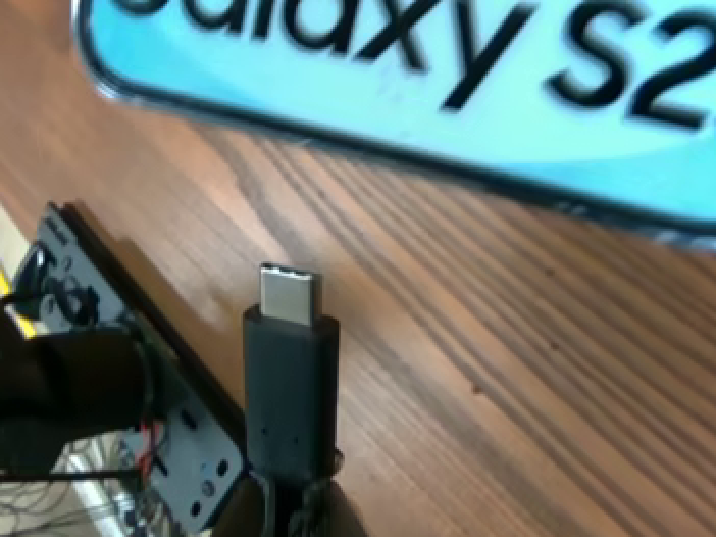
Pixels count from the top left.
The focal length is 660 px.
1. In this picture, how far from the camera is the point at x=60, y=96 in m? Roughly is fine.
0.47
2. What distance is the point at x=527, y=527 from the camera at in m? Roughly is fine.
0.29
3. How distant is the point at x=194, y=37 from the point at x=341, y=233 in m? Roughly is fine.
0.27
